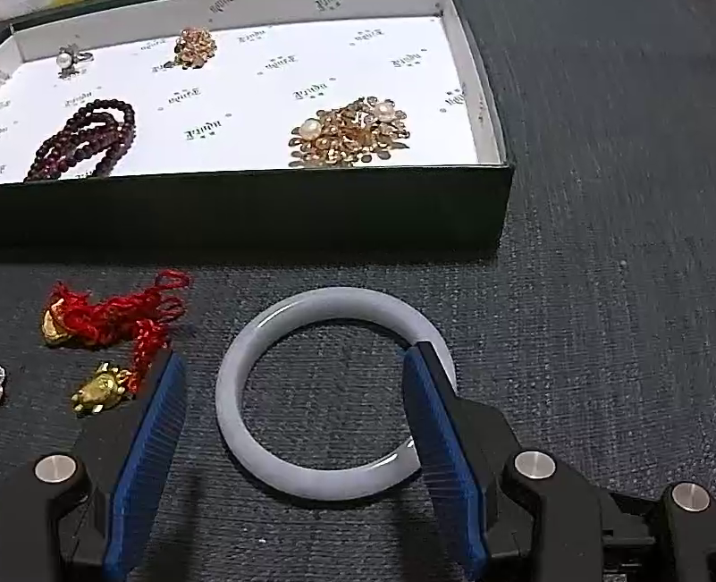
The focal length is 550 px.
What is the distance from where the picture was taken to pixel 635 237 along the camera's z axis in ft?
0.626

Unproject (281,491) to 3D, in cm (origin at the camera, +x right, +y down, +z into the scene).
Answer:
(-1.9, 5.3, 13.7)

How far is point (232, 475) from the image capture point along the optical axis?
14.4 cm

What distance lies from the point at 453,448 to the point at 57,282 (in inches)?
6.76

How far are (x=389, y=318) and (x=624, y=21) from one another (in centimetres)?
31.8

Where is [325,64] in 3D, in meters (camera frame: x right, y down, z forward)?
(-0.016, -0.124, 0.283)

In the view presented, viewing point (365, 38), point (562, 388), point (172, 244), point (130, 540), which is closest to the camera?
point (130, 540)

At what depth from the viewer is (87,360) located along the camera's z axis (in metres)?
0.169

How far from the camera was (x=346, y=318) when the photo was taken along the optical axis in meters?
0.177

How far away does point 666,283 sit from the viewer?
17.5cm

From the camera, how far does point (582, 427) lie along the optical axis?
5.76 inches

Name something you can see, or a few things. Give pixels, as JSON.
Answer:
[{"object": "pale bangle", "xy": [329, 400]}]

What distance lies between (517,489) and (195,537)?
0.093 metres

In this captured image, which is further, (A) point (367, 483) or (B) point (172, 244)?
(B) point (172, 244)

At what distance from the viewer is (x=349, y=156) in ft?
0.730

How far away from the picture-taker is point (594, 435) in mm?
144

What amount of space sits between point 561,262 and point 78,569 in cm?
17.3

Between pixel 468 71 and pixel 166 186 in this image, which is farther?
pixel 468 71
